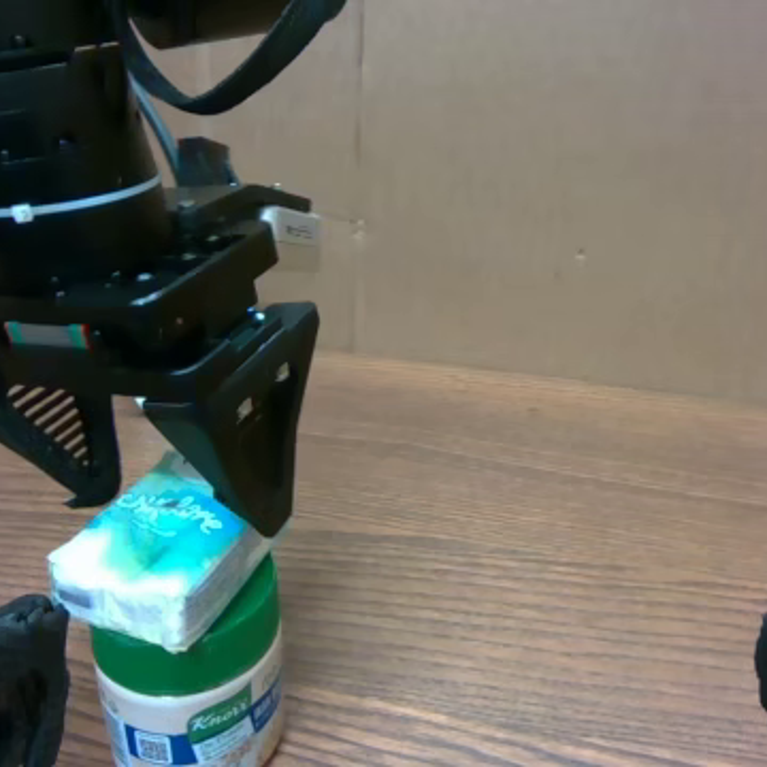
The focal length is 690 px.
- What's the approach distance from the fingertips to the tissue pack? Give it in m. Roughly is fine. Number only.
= 0.10
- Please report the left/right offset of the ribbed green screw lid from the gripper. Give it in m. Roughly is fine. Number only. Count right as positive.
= -0.09
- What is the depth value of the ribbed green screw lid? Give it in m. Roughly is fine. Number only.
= 0.22
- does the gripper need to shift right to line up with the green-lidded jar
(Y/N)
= N
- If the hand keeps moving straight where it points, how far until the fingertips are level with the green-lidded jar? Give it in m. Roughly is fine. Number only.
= 0.09
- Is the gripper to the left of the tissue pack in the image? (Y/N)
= N
